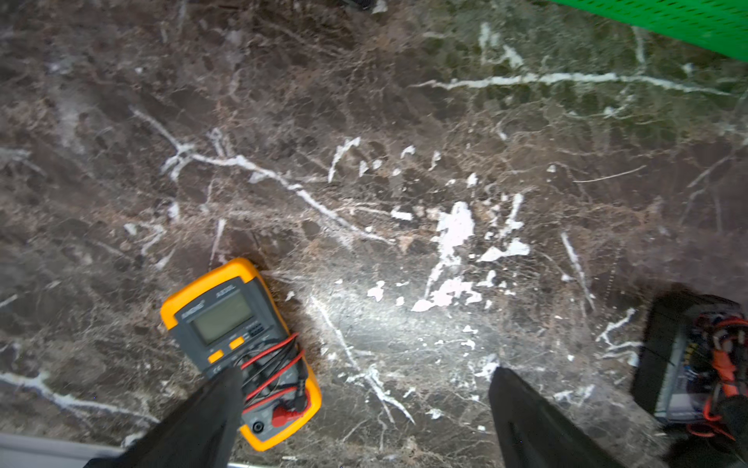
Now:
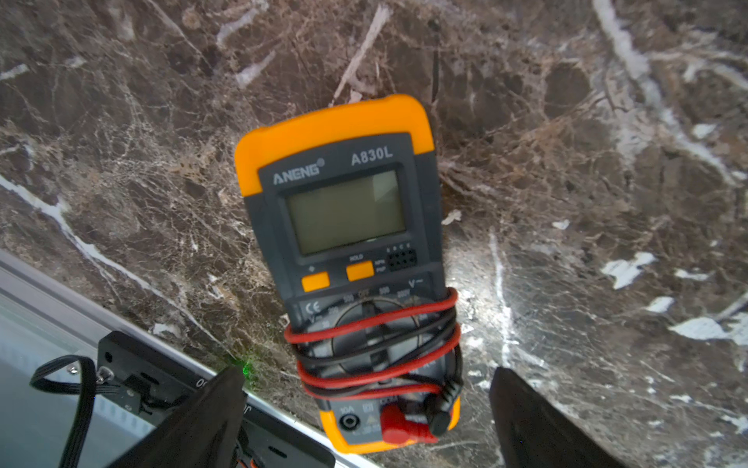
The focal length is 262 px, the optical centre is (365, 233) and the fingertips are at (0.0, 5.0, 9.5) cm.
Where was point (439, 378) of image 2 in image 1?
[297, 381]
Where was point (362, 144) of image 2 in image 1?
[220, 287]
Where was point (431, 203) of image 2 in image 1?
[259, 300]
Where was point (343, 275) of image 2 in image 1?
[228, 347]
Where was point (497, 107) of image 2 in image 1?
[287, 243]
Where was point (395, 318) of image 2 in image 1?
[260, 357]
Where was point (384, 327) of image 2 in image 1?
[258, 365]
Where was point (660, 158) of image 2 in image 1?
[361, 243]
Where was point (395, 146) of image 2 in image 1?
[235, 283]
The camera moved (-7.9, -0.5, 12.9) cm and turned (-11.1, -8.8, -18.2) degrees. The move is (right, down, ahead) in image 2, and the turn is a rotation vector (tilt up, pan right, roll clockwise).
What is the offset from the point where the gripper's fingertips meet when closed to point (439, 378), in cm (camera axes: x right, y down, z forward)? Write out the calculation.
Match in image 1: (297, 381)
Lens distortion: small
Corrected for the turn = (297, 381) rotated by (11.1, 8.8, 18.2) degrees = (311, 298)
Shift in x = 311 - 439 = -128 px
Pixels from centre = 311 - 365 = -54 px
Depth = (focal length * move right - pixels from centre * move ahead) / shift = (262 * (-7.9) - (-54) * 12.9) / (-128) = (-2069.8 - (-696.6)) / (-128) = -1373.2 / (-128) = 10.7 cm
Right of the camera ~ 3.0 cm
Down from the camera ~ 5.6 cm
From the fingertips = (right, down, depth) - fingertips = (3.0, 5.6, 10.7) - (0.0, 5.0, 9.5) = (3.0, 0.6, 1.2) cm
Is that point where the fingertips would close? maybe
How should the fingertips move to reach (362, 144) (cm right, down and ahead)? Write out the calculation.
Match in image 1: (220, 287)
Lens distortion: small
Corrected for the turn = (220, 287) rotated by (11.1, 8.8, 18.2) degrees = (268, 196)
Shift in x = 268 - 362 = -94 px
Pixels from centre = 268 - 365 = -97 px
Depth = (focal length * move right - pixels from centre * move ahead) / shift = (262 * (-7.9) - (-97) * 12.9) / (-94) = (-2069.8 - (-1251.3)) / (-94) = -818.5 / (-94) = 8.7 cm
Right of the camera ~ -0.1 cm
Down from the camera ~ -2.8 cm
From the fingertips = (right, down, depth) - fingertips = (-0.1, -2.8, 8.7) - (0.0, 5.0, 9.5) = (-0.1, -7.8, -0.8) cm
Is that point where the fingertips would close? no
